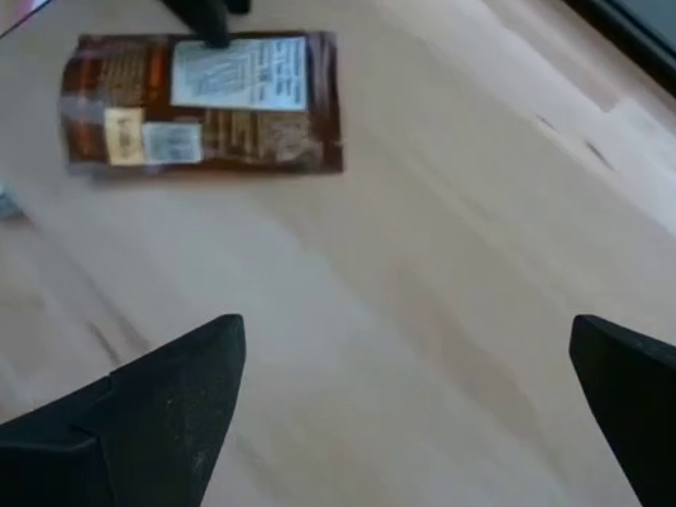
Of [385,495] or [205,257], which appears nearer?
[385,495]

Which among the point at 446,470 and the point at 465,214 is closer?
the point at 446,470

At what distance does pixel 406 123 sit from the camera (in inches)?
15.63

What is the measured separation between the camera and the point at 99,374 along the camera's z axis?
0.358 meters

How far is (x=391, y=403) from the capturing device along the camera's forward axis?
0.342 metres

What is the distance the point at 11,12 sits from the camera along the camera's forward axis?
1.453 feet

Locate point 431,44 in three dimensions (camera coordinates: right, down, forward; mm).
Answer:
(82, -182, 415)

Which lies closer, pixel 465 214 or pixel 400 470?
pixel 400 470

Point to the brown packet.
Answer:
(199, 103)

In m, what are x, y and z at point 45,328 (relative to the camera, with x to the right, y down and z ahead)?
(-0.215, 0.055, 0.368)

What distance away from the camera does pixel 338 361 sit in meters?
0.351

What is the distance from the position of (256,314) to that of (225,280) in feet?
0.118

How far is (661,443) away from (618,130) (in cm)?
38.2

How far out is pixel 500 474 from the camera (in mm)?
326

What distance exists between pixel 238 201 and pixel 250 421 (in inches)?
6.50

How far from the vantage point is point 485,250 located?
0.367m

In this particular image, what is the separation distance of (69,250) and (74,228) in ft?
0.059

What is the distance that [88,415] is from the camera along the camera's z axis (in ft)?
0.211
